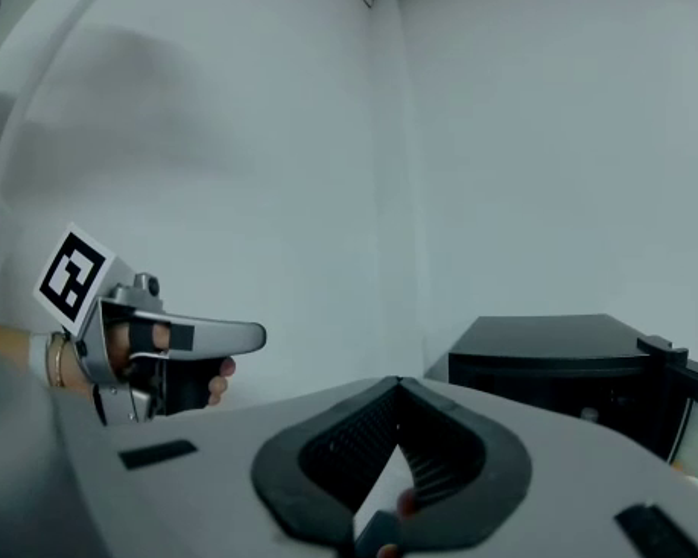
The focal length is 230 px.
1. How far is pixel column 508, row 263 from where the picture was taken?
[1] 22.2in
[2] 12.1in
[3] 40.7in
1
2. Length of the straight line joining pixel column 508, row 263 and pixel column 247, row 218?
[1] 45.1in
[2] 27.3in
2
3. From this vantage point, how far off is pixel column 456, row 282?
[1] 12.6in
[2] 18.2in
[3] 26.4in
3
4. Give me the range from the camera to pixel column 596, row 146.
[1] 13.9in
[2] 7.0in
1
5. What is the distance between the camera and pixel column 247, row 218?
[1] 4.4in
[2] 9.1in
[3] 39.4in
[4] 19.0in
4
